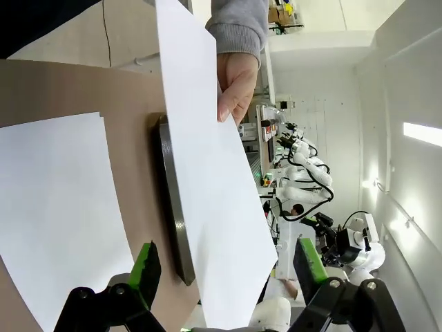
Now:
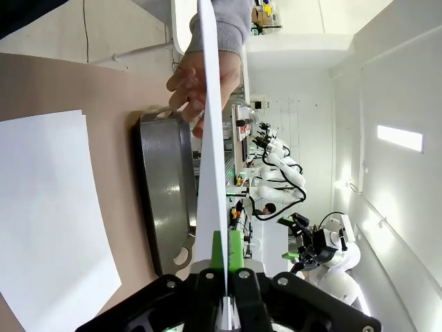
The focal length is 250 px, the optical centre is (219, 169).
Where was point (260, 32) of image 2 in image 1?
[282, 32]
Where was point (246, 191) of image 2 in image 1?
[273, 192]
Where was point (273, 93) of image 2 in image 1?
[298, 92]
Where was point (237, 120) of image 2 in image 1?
[262, 120]
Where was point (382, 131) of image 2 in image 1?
[408, 128]
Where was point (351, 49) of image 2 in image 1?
[374, 45]
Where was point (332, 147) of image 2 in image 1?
[359, 146]
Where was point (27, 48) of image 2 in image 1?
[48, 55]
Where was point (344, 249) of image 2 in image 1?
[367, 249]
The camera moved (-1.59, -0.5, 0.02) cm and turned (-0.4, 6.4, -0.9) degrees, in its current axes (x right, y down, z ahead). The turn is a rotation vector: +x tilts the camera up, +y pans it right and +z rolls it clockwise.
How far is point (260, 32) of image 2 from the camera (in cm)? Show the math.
Match in image 1: (282, 32)
Lens distortion: too large to triangulate
Estimated depth ≈ 333.4 cm
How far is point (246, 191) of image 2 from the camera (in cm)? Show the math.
Match in image 1: (273, 192)
Lens distortion: small
With the camera's turn undone = (273, 192) rotated by (0.4, -6.4, 0.9) degrees = (244, 190)
Disparity in x = 244 − 246 = -2 px, too small to triangulate
Estimated depth ≈ 267.2 cm
